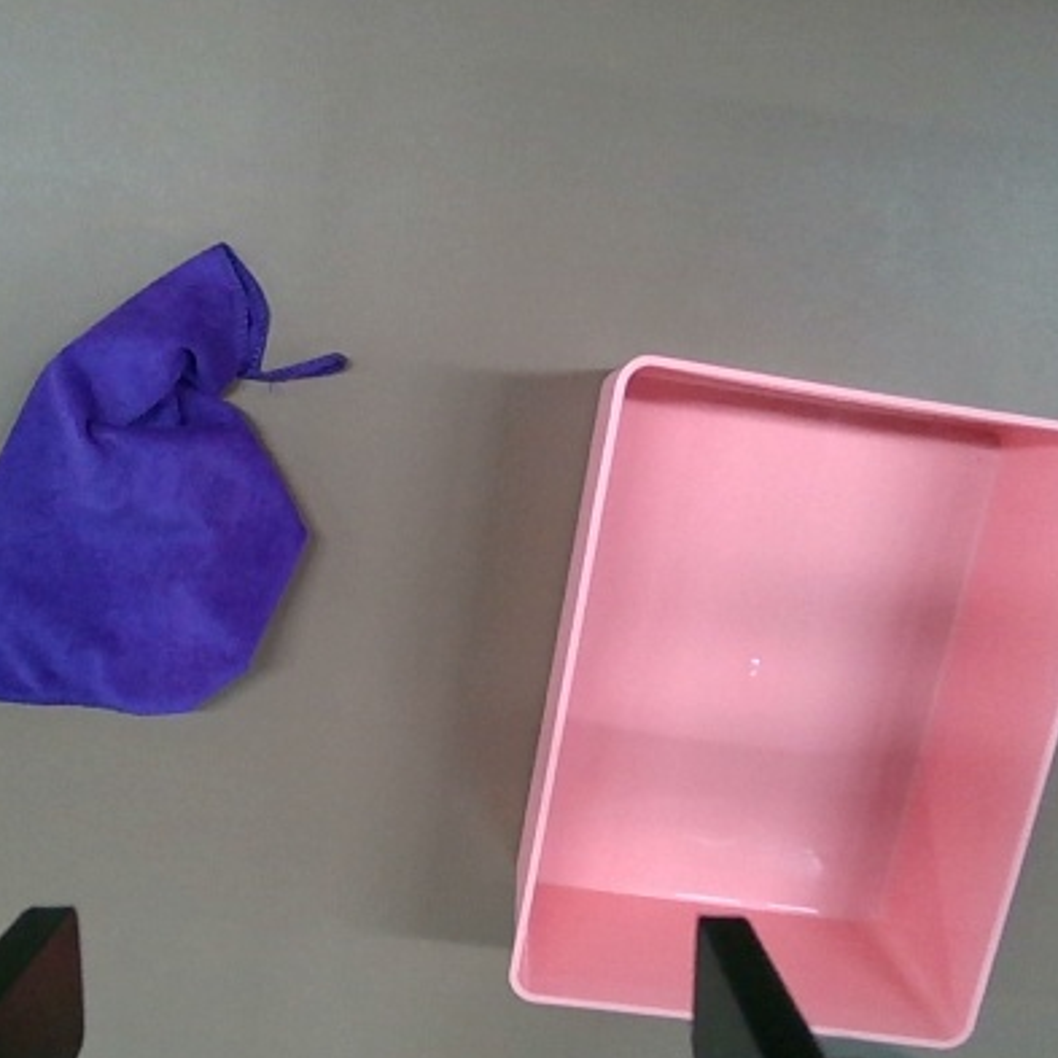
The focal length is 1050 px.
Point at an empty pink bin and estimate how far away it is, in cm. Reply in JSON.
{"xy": [563, 687], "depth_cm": 49.0}
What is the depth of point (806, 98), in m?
0.524
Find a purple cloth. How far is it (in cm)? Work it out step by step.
Location: (133, 539)
Edges: (55, 702), (257, 283)
Span in the image = sqrt((257 - 55)**2 + (702 - 283)**2) = 465 px
Physical span ~ 25.8 cm
Distance from the camera = focal length * physical span / span in the image = 1050 * 25.8 / 465 = 58.3 cm
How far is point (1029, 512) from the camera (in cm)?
53.3
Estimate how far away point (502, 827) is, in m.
0.609
